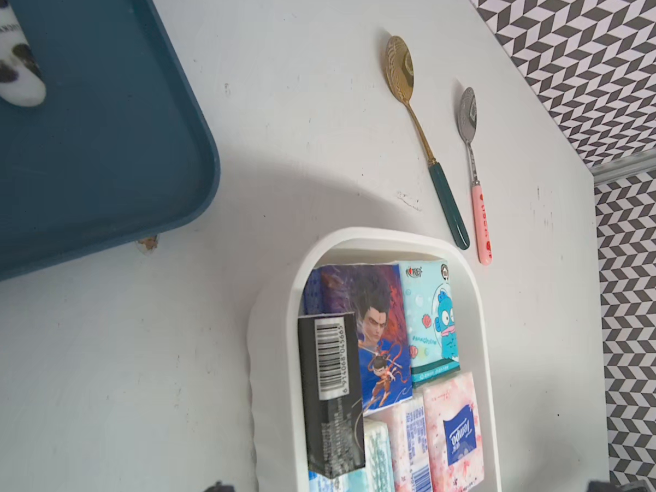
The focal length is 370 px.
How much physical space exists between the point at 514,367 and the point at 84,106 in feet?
1.478

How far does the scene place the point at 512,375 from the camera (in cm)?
40.7

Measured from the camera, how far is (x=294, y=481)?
0.165 m

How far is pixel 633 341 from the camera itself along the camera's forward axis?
64.9 centimetres

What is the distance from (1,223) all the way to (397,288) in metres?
0.185

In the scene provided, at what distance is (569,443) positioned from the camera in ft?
1.595

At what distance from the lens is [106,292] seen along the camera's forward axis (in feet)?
0.609

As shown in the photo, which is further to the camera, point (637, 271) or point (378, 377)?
point (637, 271)

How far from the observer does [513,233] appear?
453 millimetres

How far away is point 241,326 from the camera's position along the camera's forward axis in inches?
8.68

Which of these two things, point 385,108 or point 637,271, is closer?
point 385,108

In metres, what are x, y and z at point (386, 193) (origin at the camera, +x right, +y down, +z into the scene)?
(0.053, -0.041, 0.315)

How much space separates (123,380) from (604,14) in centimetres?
64.7

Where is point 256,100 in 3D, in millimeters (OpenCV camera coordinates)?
(-42, -85, 251)

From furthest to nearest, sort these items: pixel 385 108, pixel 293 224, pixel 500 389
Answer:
pixel 500 389, pixel 385 108, pixel 293 224

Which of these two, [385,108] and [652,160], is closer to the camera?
[385,108]

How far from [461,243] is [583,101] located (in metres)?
0.454

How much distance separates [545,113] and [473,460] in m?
0.560

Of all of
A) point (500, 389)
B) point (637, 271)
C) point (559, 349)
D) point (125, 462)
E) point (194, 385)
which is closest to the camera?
point (125, 462)

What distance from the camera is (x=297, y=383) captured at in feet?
0.556

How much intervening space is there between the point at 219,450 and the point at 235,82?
0.199 metres

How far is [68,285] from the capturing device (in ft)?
0.586

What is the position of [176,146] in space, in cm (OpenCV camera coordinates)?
(-7.6, -4.7, 21.0)
